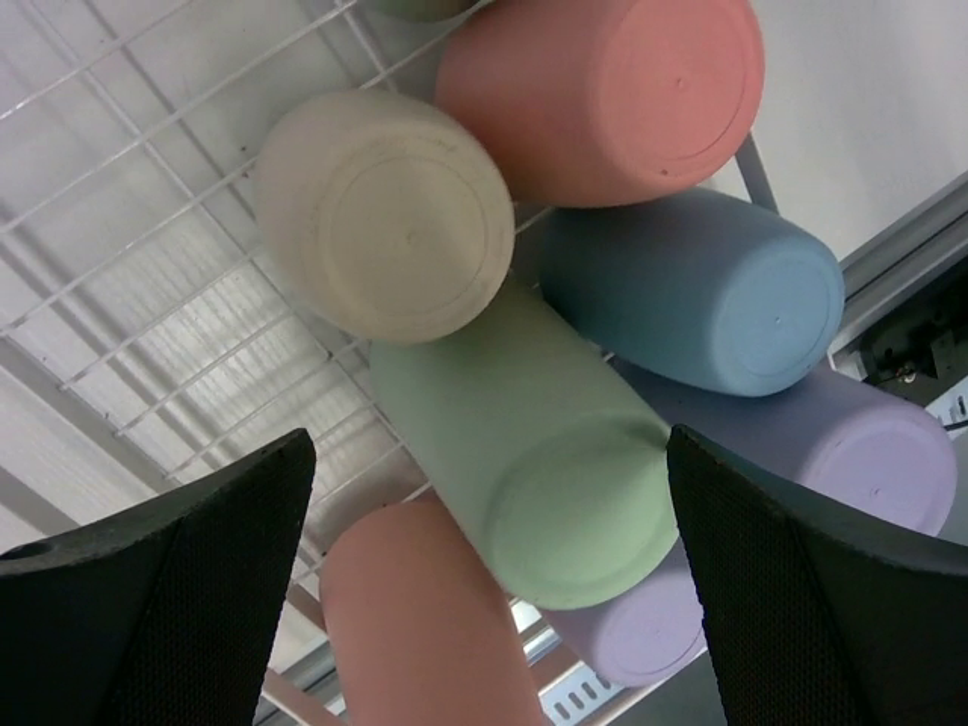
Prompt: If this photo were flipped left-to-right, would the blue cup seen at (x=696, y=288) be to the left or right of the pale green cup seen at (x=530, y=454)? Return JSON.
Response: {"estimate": "left"}

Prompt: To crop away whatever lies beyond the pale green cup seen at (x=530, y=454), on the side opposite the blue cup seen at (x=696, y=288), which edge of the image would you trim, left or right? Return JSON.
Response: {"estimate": "left"}

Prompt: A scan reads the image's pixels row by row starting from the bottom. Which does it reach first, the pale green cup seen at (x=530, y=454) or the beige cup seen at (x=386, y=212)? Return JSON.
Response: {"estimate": "the pale green cup"}

